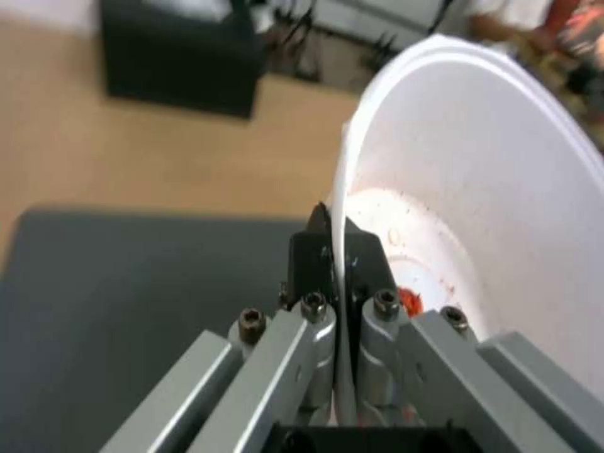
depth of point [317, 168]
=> 51.5 centimeters
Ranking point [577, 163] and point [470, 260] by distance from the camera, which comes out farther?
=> point [470, 260]
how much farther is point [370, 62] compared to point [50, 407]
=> 267.2 centimeters
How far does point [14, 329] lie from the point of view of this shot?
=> 25.7 centimeters
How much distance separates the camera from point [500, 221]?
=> 21.8 centimeters
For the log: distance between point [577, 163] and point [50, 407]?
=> 39.9 centimeters
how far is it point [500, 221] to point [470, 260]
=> 2.9 centimeters
